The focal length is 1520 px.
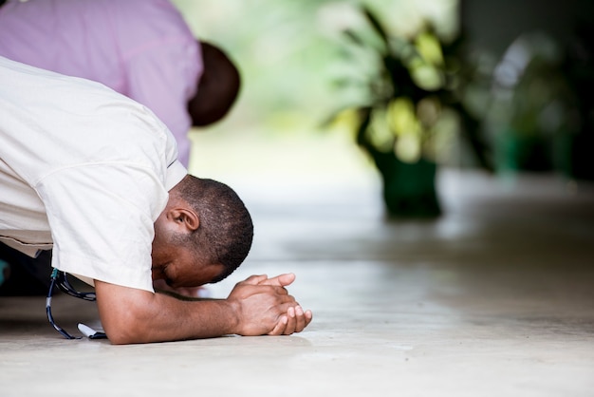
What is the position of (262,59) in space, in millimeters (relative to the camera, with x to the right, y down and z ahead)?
(-538, -2160, 23553)

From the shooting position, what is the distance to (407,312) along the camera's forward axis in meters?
4.16

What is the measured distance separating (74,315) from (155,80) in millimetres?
770

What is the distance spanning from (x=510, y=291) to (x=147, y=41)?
1.50 m

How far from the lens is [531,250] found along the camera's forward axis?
7064 mm

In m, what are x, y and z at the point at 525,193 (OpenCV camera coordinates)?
(2.08, -0.05, 13.79)

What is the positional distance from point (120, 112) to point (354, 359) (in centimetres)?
67

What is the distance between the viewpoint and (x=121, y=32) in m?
4.34

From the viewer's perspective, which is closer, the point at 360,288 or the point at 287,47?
the point at 360,288

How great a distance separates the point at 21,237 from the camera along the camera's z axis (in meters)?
3.24

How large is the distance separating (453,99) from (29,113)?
24.1 feet

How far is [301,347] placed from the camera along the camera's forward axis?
3.19 metres

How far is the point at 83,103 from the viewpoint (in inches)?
117

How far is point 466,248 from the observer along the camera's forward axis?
7.11 m

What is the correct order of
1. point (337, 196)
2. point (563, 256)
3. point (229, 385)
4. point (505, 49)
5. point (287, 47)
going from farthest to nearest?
point (287, 47) → point (505, 49) → point (337, 196) → point (563, 256) → point (229, 385)

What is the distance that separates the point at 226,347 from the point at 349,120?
315 inches

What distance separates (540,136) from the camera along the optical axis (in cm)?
1865

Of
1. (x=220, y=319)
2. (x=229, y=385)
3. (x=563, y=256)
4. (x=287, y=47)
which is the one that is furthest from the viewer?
(x=287, y=47)

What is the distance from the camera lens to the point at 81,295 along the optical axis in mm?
3381

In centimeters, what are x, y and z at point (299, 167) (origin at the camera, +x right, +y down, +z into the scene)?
(3, -44, 2165)

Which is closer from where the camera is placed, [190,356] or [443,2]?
[190,356]

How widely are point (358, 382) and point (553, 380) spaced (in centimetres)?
36

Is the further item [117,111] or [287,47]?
[287,47]
